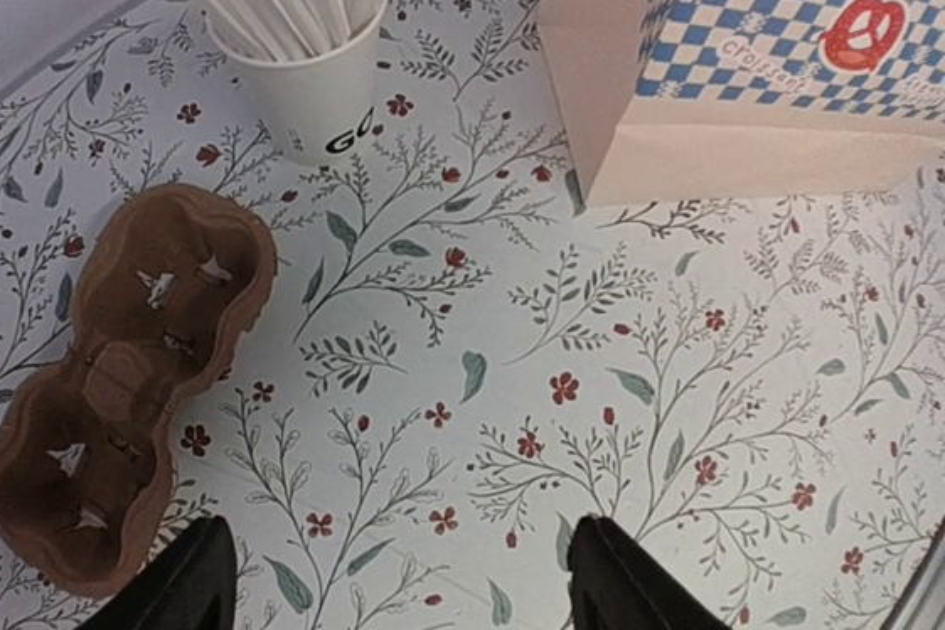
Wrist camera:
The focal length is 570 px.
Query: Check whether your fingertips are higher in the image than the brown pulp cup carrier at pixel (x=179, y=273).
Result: No.
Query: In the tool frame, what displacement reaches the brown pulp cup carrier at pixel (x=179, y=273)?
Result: 12.9 centimetres left, 5.6 centimetres down and 21.7 centimetres forward.
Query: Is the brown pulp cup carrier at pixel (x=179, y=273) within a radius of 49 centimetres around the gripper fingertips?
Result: Yes.
